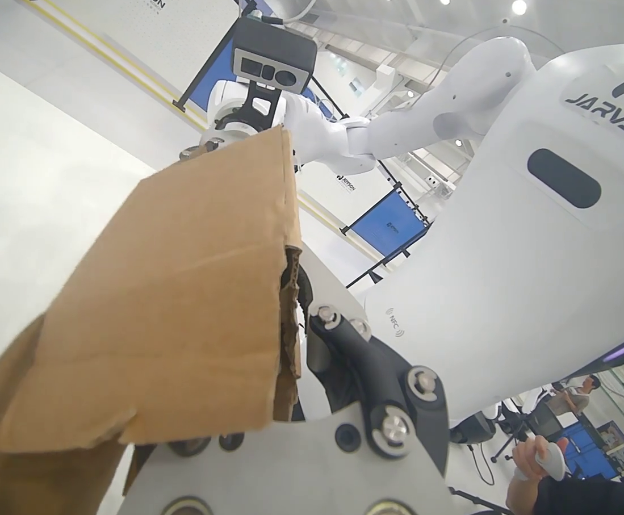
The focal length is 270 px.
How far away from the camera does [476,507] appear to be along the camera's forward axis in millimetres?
2046

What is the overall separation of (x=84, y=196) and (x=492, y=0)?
207.82 inches

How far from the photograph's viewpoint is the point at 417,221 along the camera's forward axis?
408.1cm

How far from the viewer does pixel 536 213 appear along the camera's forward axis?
9.64 inches

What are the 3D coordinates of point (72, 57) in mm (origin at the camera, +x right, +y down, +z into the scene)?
(-1810, -1522, 1742)

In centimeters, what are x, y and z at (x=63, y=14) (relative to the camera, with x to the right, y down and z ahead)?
(-201.7, -198.5, 178.8)

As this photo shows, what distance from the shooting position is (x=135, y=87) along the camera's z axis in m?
2.189

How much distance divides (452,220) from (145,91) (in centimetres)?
294.6

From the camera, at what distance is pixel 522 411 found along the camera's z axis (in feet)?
12.506

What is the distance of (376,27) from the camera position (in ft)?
17.037

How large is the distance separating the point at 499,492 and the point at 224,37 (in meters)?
5.028

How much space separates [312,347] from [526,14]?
17.115 feet

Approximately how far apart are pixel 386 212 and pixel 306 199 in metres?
1.189

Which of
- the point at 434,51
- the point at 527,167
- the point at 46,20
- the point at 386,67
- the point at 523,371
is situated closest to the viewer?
the point at 527,167

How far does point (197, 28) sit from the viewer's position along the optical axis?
2149 millimetres

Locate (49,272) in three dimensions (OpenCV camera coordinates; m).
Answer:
(-0.299, 0.018, 0.277)

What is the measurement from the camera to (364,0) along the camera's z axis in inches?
191.76

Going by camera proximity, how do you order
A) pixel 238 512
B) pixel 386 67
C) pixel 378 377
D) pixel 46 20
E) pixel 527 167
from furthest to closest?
pixel 386 67 → pixel 46 20 → pixel 527 167 → pixel 378 377 → pixel 238 512

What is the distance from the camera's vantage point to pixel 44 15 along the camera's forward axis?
171.2 centimetres

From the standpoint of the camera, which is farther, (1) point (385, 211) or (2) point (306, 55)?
(1) point (385, 211)

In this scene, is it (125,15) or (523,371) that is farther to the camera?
(125,15)

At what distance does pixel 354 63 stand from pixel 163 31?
4400 mm

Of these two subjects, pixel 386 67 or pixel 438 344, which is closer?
pixel 438 344
